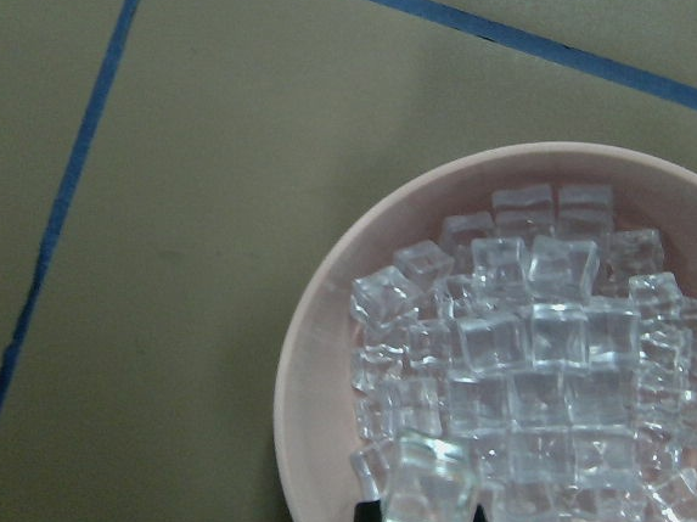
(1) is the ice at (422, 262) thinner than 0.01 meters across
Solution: No.
